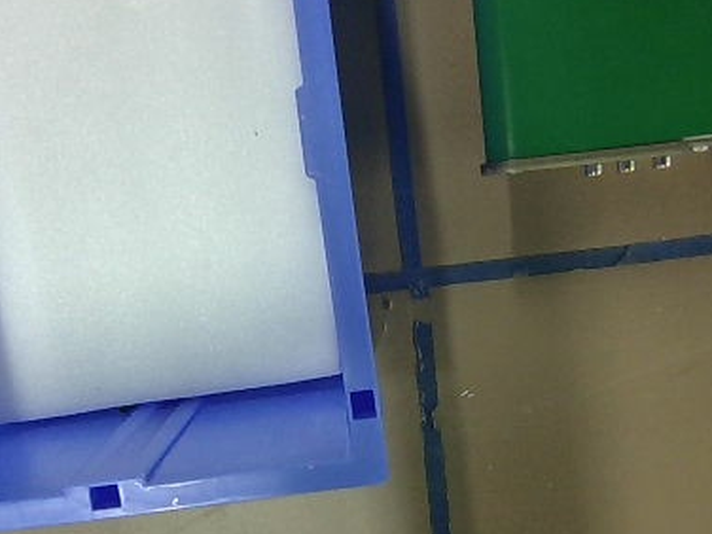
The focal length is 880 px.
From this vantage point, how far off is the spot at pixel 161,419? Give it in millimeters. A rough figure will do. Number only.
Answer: 385
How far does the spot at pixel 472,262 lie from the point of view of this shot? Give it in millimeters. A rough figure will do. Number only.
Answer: 438
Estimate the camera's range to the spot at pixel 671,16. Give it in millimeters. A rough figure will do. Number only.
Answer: 359
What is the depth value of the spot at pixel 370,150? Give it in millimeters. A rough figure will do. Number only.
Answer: 433
